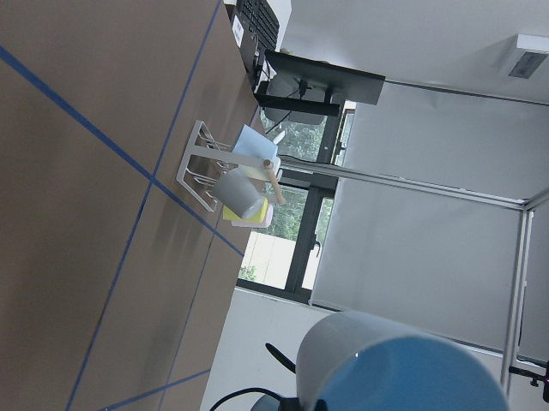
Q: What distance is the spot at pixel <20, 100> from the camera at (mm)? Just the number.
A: 393
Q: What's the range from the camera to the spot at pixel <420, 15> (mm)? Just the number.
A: 2320
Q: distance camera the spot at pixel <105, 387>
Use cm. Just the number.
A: 67.3
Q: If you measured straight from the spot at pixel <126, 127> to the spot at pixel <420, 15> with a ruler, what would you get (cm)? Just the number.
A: 227.6
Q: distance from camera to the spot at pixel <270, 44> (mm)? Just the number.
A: 1450
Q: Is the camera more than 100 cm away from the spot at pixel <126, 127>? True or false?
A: false
